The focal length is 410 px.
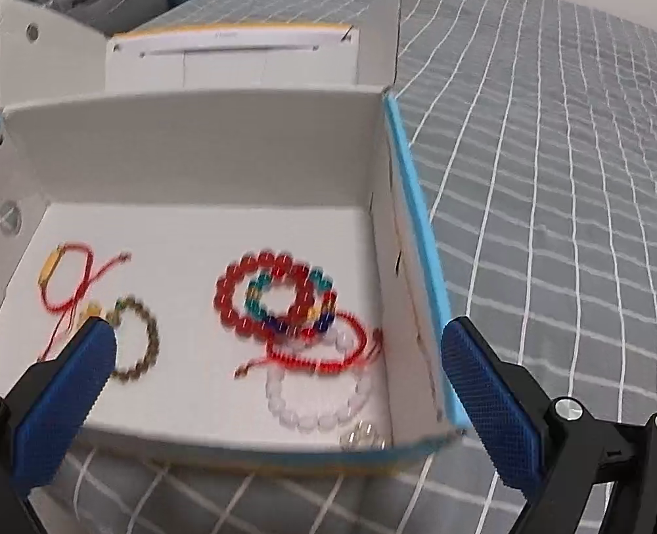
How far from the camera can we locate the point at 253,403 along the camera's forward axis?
24.7cm

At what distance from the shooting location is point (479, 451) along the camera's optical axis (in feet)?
0.754

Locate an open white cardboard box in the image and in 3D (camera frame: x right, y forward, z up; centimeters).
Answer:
(194, 151), at (-10.6, 29.7, 9.0)

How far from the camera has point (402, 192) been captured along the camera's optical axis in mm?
217

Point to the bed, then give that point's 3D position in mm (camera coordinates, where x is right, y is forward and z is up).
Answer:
(601,190), at (330, 399, 77)

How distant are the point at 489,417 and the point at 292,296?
22.0 cm

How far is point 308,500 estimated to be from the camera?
0.211 metres

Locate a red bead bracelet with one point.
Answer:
(266,289)

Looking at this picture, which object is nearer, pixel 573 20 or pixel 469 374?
pixel 469 374

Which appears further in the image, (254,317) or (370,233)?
(370,233)

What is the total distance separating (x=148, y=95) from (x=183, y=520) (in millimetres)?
289

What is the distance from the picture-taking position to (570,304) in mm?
294

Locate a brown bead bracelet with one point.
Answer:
(141,341)

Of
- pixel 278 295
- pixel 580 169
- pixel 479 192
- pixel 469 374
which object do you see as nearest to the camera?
pixel 469 374

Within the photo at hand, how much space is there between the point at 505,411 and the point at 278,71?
474 millimetres

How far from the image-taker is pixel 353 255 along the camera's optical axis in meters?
0.322

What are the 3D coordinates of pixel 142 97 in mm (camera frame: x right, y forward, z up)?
(-135, 254, 122)

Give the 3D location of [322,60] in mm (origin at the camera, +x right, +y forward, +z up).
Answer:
(-3, 454, 254)

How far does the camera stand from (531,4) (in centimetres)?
77.4

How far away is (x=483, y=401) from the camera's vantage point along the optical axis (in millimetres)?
90

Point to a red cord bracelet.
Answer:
(75,279)

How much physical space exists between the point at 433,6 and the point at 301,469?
3.029ft
